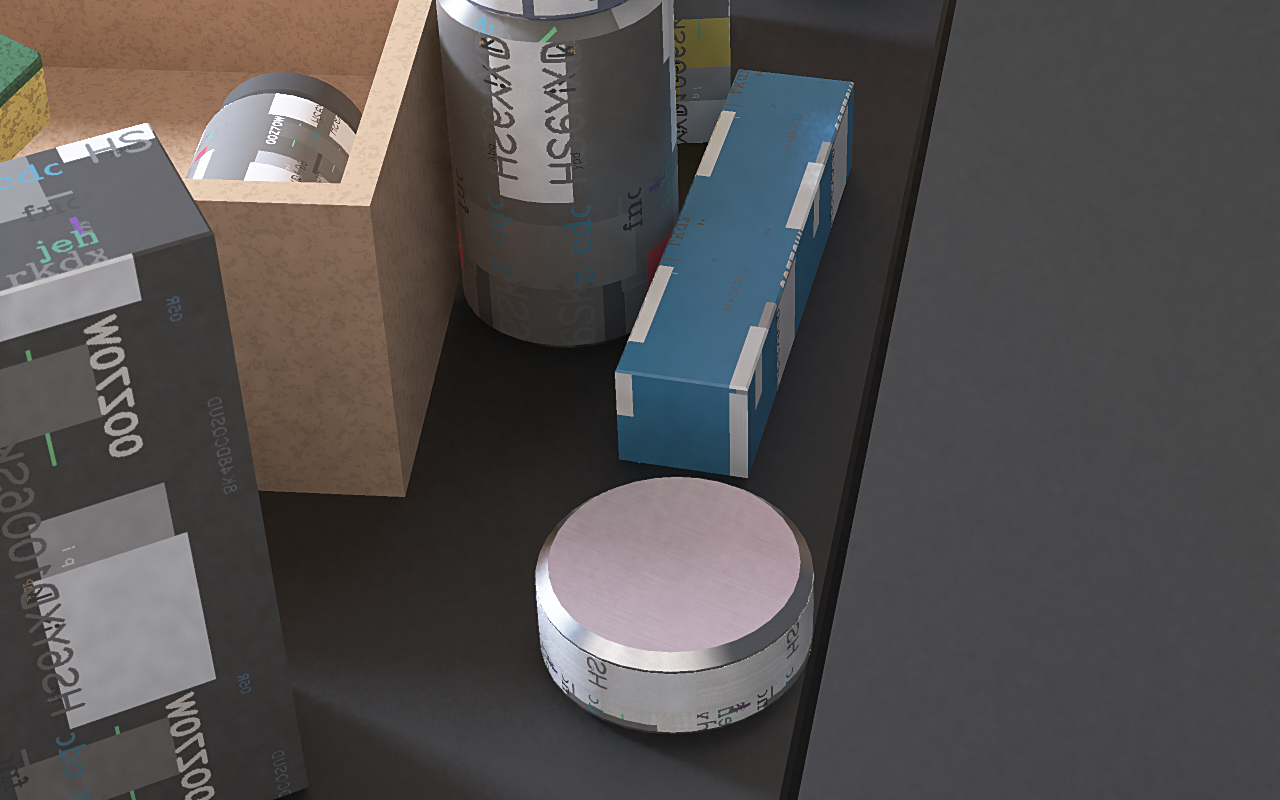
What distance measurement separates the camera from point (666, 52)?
86.9 centimetres

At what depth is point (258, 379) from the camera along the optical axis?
841mm

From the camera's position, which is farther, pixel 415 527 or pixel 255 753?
pixel 415 527

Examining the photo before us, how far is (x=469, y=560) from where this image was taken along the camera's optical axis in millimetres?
844

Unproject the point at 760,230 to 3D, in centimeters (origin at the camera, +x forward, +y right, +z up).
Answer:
(90.9, 4.2, 5.9)

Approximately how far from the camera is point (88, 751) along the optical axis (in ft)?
2.371

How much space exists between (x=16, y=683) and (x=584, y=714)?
17.8 centimetres

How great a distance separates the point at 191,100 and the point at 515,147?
0.235m

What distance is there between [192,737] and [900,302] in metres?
1.380

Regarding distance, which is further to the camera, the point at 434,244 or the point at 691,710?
the point at 434,244

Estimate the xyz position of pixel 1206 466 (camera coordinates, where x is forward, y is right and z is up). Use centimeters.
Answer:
(190.5, 41.6, -4.9)

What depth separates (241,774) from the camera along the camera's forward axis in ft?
2.476

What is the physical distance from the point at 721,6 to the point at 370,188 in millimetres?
231

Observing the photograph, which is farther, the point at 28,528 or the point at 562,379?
the point at 562,379

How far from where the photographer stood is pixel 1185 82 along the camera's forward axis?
229.2 centimetres

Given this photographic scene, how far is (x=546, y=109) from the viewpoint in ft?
2.800

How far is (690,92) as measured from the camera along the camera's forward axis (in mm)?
1005
